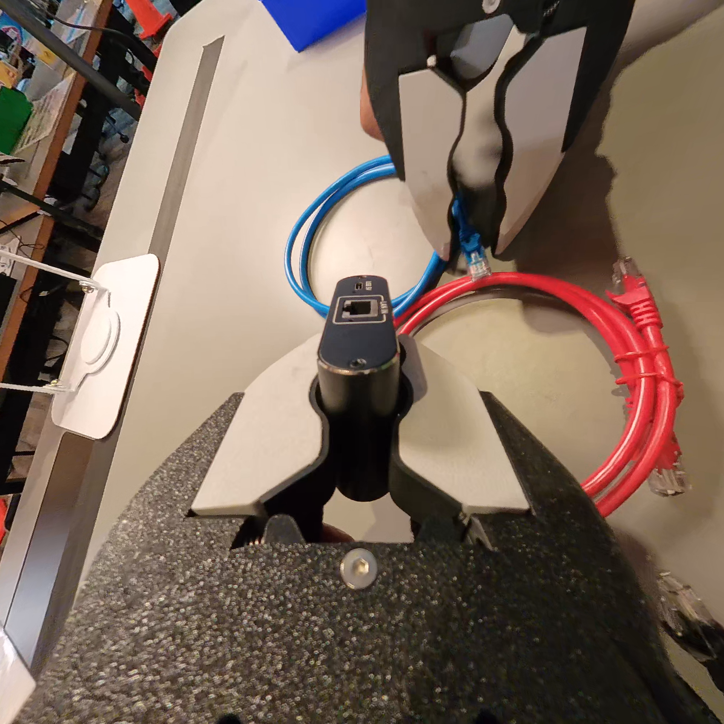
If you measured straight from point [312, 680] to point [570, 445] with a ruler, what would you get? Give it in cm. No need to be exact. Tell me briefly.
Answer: Around 16cm.
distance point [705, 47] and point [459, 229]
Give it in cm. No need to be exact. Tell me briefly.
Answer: It's about 15cm.
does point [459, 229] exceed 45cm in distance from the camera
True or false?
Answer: False
